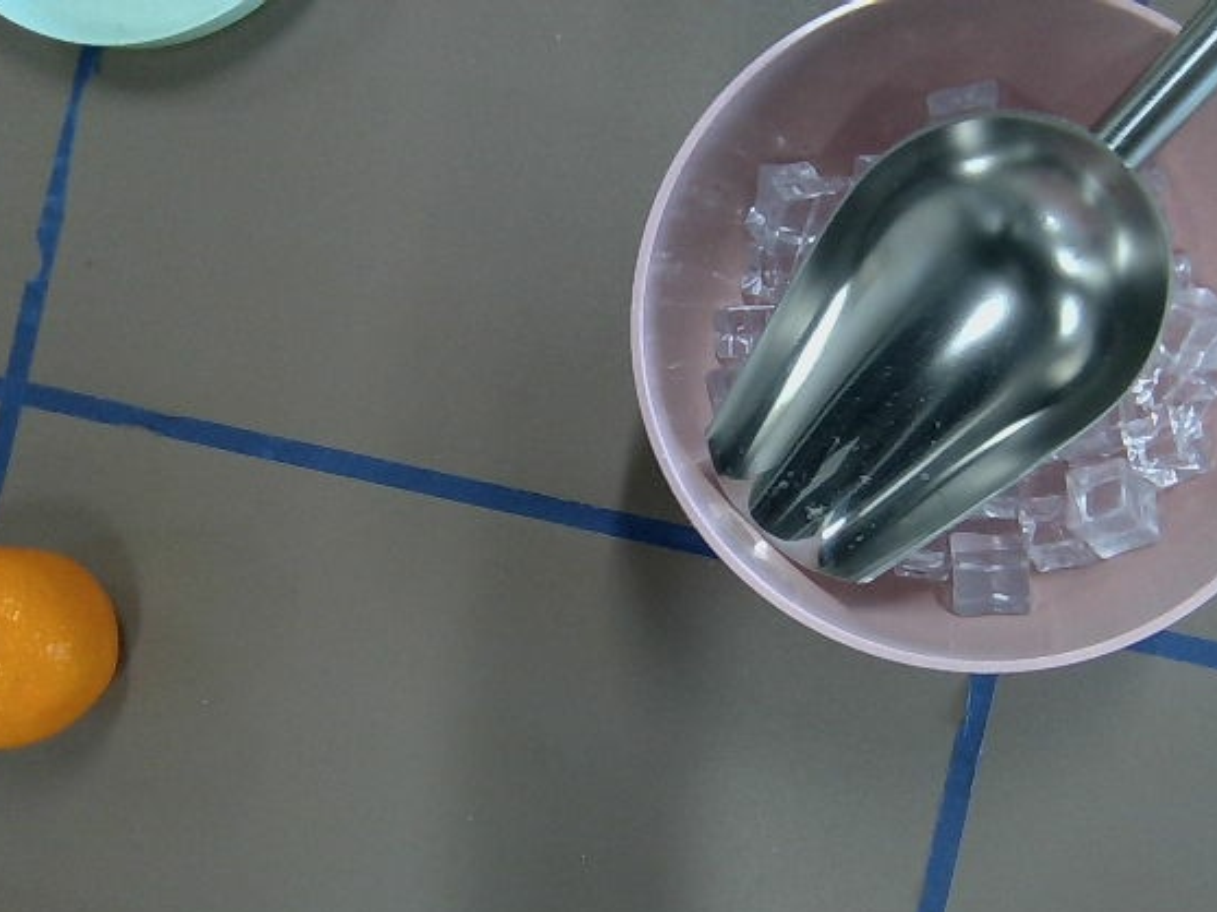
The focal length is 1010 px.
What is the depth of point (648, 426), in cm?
29.7
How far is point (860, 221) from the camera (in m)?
0.294
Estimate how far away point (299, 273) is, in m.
0.405
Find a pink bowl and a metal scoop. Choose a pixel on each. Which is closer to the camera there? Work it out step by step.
Pink bowl: at (838, 88), depth: about 32.5 cm
Metal scoop: at (975, 306), depth: about 28.8 cm
Depths: 28.8 < 32.5
Answer: metal scoop
